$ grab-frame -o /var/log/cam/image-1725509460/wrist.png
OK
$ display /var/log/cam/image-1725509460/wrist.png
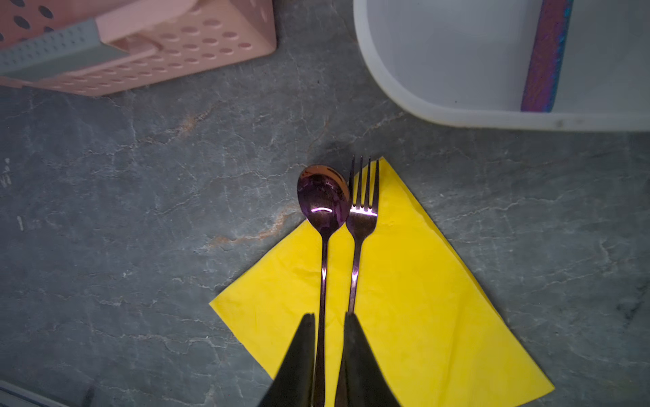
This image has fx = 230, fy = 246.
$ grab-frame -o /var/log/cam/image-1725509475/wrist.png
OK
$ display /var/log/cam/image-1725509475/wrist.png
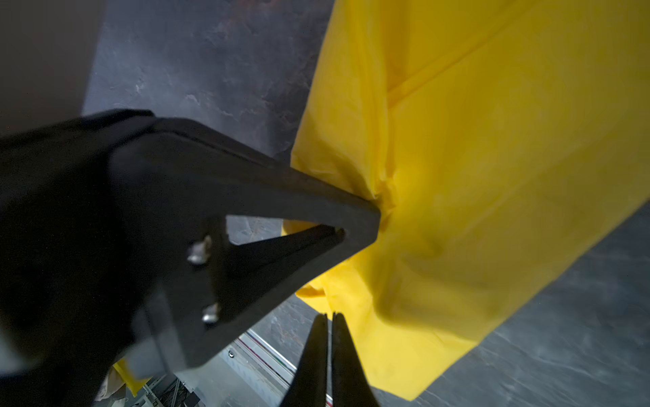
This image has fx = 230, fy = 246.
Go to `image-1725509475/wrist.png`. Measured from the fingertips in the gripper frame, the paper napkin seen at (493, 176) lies 5.1cm right, 6.1cm up and 0.3cm forward.
